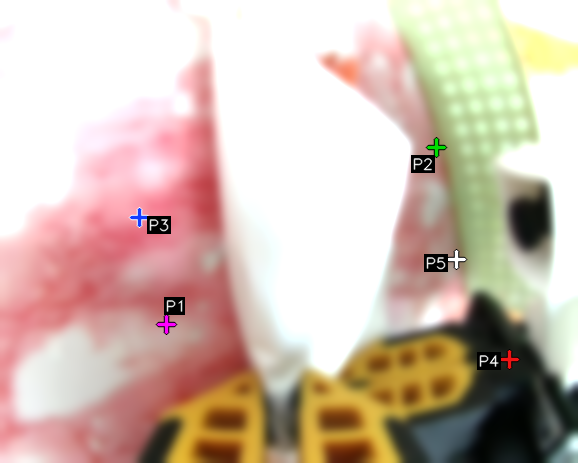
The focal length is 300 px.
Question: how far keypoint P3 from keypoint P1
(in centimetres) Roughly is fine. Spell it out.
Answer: Three centimetres.

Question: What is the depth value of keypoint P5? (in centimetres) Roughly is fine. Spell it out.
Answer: Twenty-two centimetres.

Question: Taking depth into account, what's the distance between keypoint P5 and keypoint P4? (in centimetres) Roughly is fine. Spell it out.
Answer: Sixteen centimetres.

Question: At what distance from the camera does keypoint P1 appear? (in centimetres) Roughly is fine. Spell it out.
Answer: Eight centimetres.

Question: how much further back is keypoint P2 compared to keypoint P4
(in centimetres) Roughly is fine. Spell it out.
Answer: Eleven centimetres.

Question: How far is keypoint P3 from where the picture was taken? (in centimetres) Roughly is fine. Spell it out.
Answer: Seven centimetres.

